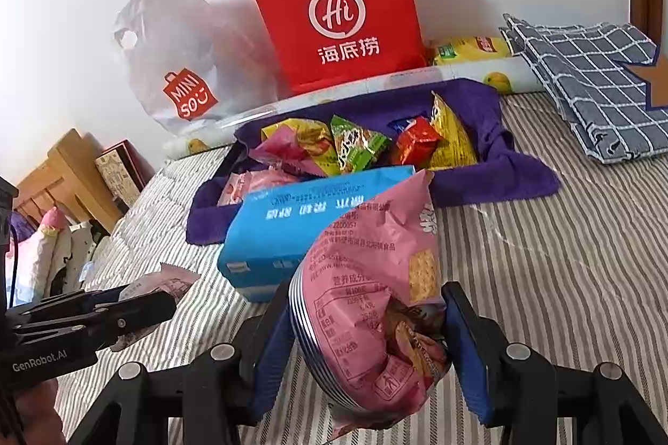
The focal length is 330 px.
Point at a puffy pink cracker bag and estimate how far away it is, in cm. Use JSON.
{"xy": [367, 305], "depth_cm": 9.1}
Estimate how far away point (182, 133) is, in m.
0.536
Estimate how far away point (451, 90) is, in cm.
42.3
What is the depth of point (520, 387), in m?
0.062
